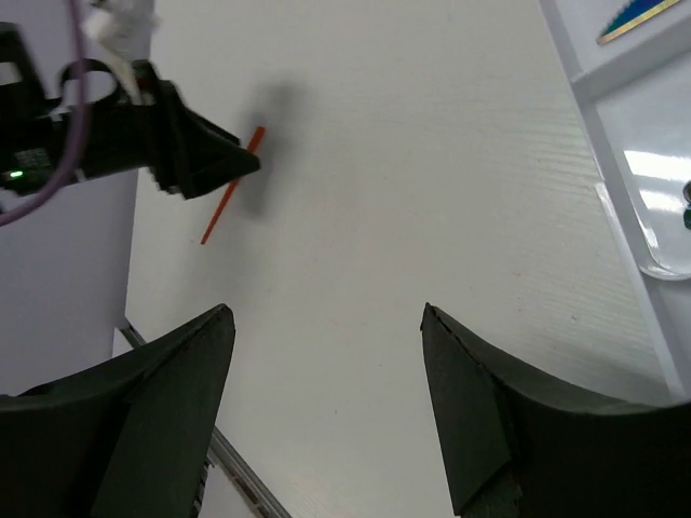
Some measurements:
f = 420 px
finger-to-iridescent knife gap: 21.1 centimeters
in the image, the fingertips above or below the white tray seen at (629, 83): below
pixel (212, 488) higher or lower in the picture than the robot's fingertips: lower
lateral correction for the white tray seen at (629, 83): right 14.8 centimeters
